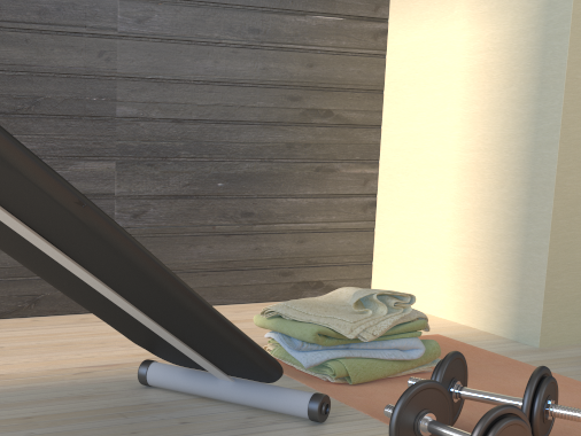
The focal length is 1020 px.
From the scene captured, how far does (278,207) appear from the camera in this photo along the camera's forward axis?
361 cm

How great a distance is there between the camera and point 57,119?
125 inches

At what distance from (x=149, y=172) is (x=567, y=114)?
131 cm

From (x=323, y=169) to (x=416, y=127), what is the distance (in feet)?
1.17

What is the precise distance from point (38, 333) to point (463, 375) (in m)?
1.34

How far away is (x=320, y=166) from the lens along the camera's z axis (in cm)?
369

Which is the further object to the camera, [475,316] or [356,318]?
[475,316]

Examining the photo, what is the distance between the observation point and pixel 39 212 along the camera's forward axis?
5.24 feet

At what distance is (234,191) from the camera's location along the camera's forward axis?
11.5 ft

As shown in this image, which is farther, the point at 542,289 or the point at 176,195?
the point at 176,195

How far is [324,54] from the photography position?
3.64m

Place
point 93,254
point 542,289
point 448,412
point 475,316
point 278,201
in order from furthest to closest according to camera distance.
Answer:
point 278,201 > point 475,316 > point 542,289 > point 448,412 > point 93,254

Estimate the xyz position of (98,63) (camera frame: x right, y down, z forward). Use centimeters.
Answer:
(-60, -48, 322)

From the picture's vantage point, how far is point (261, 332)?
3.14m

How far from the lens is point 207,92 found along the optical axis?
3421 millimetres

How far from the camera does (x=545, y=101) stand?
3.10 m

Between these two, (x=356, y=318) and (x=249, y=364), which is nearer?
(x=249, y=364)

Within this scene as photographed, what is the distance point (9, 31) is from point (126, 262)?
1599mm

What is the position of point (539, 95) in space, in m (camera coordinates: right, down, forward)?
(0.74, -0.36, 3.12)

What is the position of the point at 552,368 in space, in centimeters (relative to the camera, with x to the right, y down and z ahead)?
(73, 42, 286)

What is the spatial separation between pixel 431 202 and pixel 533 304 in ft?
1.92

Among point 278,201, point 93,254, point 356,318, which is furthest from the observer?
point 278,201

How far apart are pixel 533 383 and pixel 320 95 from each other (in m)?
1.80
